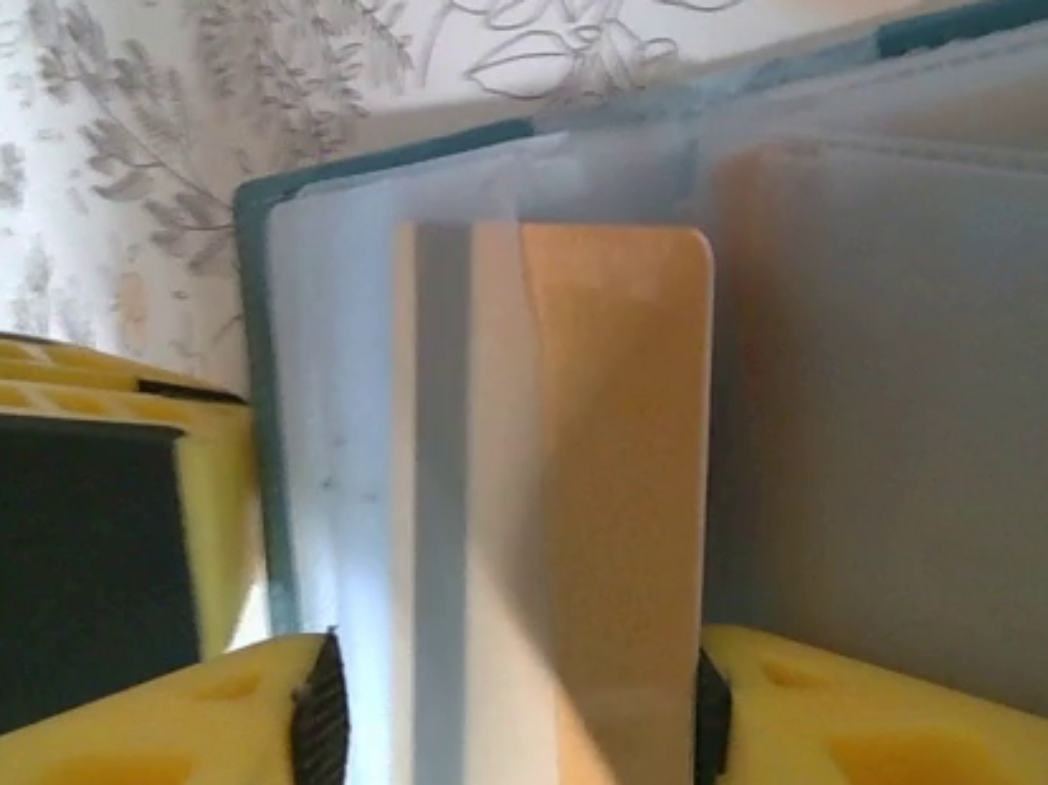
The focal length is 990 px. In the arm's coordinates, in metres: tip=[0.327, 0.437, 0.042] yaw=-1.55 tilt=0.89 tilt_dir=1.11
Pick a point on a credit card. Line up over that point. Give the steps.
Credit card: pixel (596, 502)
Going straight down, the gripper lands at: (530, 667)
Error right in the image ≈ 0.008 m
Error up in the image ≈ 0.017 m
Image right, in the arm's axes = (cos(yaw), sin(yaw)) = (cos(-1.55), sin(-1.55)) = (0.021, -1.000)
Image up, in the arm's axes = (-sin(yaw), cos(yaw)) = (1.000, 0.021)
Move = error right × image right + error up × image up = 0.008 × (0.021, -1.000) + 0.017 × (1.000, 0.021) = (0.017, -0.008) m
Goal = tip + move = (0.327, 0.437) + (0.017, -0.008) = (0.344, 0.429) m
Distance to move = √(0.017² + (-0.008)²) = 0.019 m
Lined up to begin with (within 0.02 m)? 0.019 < 0.02, so yes
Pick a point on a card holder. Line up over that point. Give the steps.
Card holder: pixel (1001, 376)
Going straight down, the gripper lands at: (530, 667)
Error right in the image ≈ 0.034 m
Error up in the image ≈ 0.028 m
Image right, in the arm's axes = (cos(yaw), sin(yaw)) = (cos(-1.55), sin(-1.55)) = (0.021, -1.000)
Image up, in the arm's axes = (-sin(yaw), cos(yaw)) = (1.000, 0.021)
Move = error right × image right + error up × image up = 0.034 × (0.021, -1.000) + 0.028 × (1.000, 0.021) = (0.029, -0.033) m
Goal = tip + move = (0.327, 0.437) + (0.029, -0.033) = (0.356, 0.404) m
Distance to move = √(0.029² + (-0.033)²) = 0.044 m
Lined up to begin with (within 0.02 m)? 0.044 ≥ 0.02, so no
